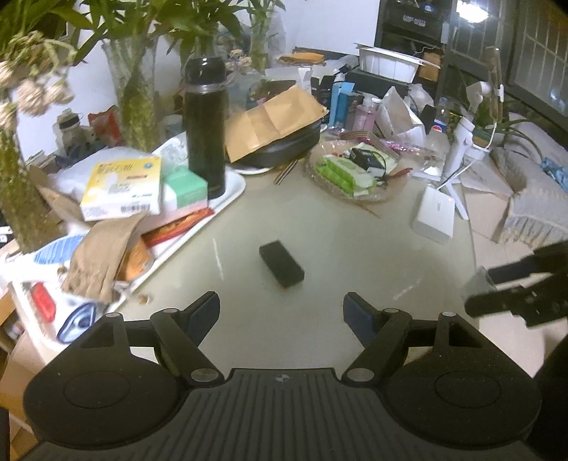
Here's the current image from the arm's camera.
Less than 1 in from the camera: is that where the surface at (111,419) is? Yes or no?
No

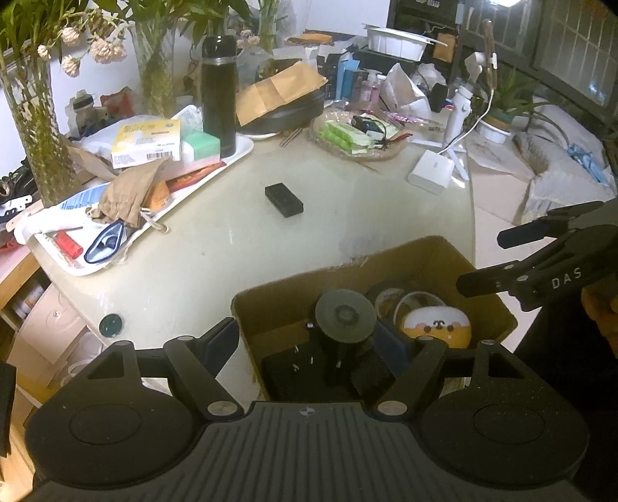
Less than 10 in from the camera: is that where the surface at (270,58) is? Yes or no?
No

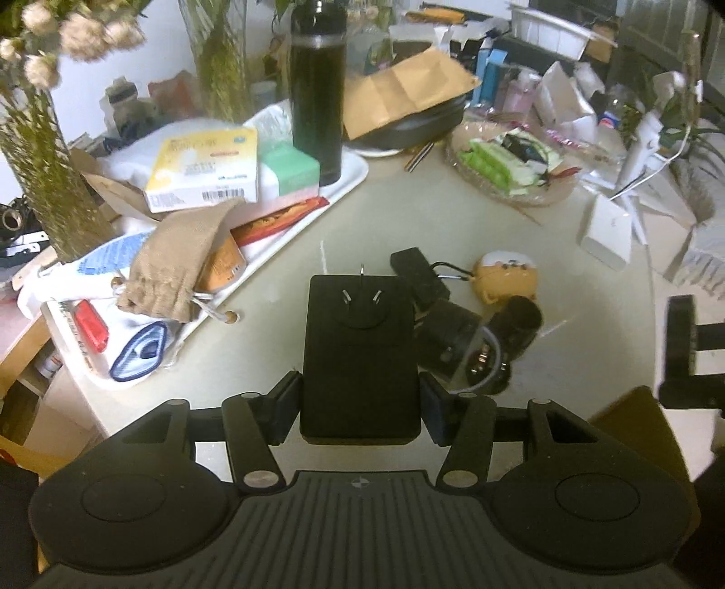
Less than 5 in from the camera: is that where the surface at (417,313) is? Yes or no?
No

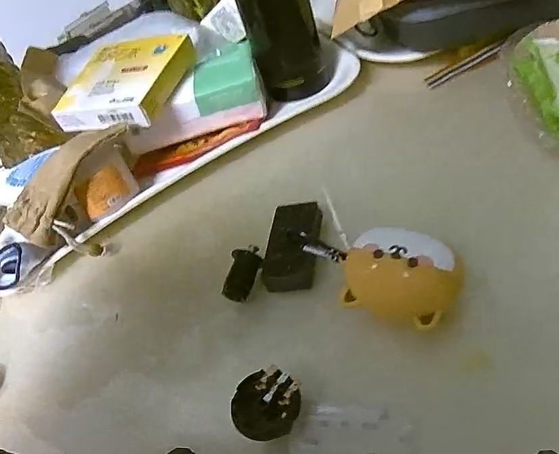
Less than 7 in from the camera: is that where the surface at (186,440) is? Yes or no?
No

